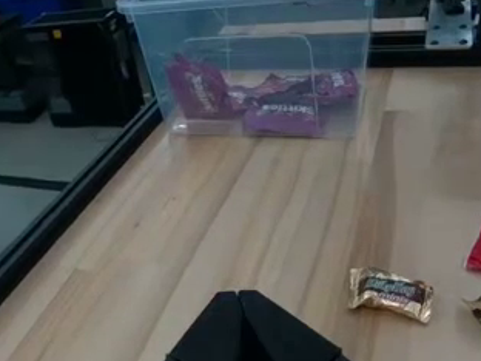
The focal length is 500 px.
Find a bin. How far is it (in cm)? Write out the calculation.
Pixel: (253, 43)
Edges: (138, 39), (366, 43)
Apparent size = √((366 − 138)² + (43 − 39)²) = 228 px
Real size ≈ 21.9 cm
Depth = focal length × real size ÷ apparent size = 500 × 21.9 ÷ 228 = 48.0 cm
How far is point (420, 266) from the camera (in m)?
0.350
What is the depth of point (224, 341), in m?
0.080
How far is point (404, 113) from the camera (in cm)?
52.0
